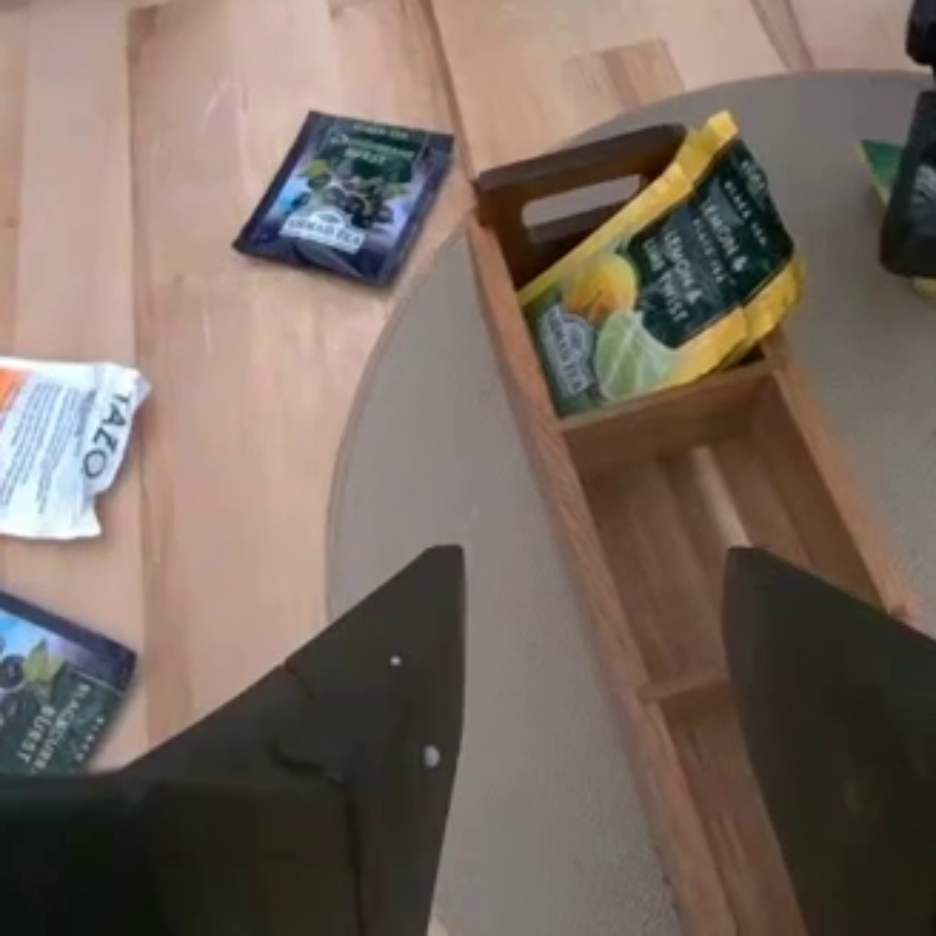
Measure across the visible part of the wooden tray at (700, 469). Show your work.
True size ~ 7.8 cm
Edge pixels: (575, 575), (851, 484)
Size in the image = sqrt((851 - 575)**2 + (575 - 484)**2) = 291 px
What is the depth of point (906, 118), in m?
0.367
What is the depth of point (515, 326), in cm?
27.9
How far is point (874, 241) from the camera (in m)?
0.342
